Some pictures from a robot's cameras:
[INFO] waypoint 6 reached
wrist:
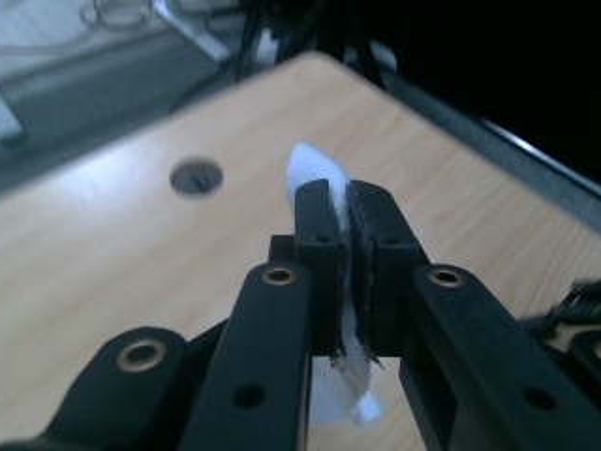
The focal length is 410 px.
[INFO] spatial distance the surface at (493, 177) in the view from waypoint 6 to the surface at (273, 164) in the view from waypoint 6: 0.234 m
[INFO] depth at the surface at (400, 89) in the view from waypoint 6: 1.741 m
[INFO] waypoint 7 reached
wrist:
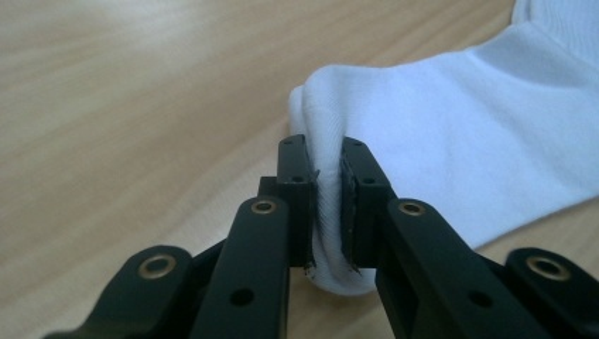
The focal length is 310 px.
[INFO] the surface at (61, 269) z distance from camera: 0.105 m
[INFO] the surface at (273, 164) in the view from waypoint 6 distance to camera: 0.410 m
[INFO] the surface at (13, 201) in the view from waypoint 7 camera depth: 0.114 m
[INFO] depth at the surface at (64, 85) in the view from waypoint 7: 0.137 m
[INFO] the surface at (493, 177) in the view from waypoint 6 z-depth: 0.430 m
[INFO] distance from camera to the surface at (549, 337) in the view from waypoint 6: 0.291 m
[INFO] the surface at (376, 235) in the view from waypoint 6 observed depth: 0.085 m
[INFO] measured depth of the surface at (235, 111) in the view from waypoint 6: 0.453 m
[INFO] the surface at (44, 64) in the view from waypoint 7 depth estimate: 0.142 m
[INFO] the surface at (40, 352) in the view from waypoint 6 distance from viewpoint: 0.283 m
